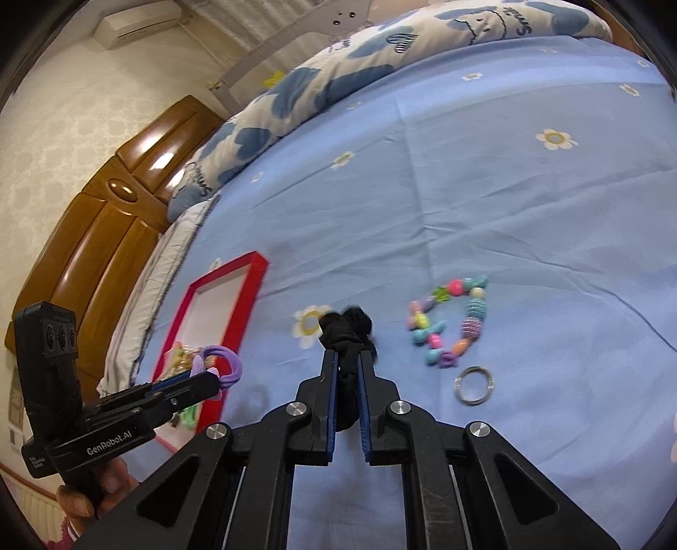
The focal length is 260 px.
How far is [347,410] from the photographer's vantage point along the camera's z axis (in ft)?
0.404

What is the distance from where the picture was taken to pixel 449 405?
136 millimetres

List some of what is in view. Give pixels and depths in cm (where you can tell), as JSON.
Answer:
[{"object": "black ruffled fabric scrunchie", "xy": [347, 328], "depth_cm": 15.2}, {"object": "thin silver metal ring", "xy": [473, 385]}]

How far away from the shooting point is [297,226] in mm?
361

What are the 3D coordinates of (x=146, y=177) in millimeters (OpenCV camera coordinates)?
(-971, -558, 911)

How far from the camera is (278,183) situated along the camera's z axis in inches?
20.17

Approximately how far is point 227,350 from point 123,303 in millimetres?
983

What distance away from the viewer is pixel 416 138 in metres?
0.314

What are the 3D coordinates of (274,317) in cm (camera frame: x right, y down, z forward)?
(-7.7, 2.9, 28.0)

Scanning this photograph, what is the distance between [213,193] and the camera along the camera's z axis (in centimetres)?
86.5

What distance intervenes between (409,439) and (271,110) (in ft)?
3.027

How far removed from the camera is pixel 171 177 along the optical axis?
102.9 centimetres

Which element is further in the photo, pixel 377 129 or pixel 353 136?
pixel 353 136

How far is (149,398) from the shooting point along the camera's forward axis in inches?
4.76

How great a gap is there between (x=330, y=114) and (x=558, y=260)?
0.719m

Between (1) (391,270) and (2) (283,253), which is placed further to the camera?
(2) (283,253)

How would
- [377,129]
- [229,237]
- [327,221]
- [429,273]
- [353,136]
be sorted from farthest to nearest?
[229,237] > [353,136] > [377,129] > [327,221] > [429,273]

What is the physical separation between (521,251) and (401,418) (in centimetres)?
15.9
